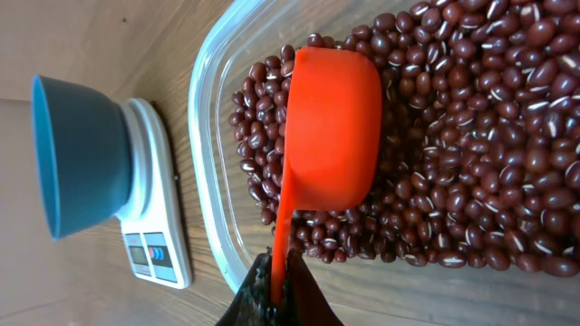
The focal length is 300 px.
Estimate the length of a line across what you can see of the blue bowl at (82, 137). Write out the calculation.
Real span: about 13.8 cm
Edge pixels: (74, 84), (91, 225)
Span in the image = sqrt((91 - 74)^2 + (225 - 84)^2) = 142 px
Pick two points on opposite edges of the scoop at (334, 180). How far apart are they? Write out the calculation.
Real span: about 2.9 cm
Edge pixels: (283, 175), (370, 184)
Span in the image = sqrt((370 - 283)^2 + (184 - 175)^2) = 87 px
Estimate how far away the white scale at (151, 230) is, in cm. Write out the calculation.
Real span: about 21.1 cm
Edge pixels: (128, 100), (160, 284)
Span in the image = sqrt((160 - 128)^2 + (284 - 100)^2) = 187 px
Distance = focal length * real span / span in the image = 300 * 21.1 / 187 = 33.9 cm
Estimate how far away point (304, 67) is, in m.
0.09
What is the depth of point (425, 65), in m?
0.10
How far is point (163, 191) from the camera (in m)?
0.30
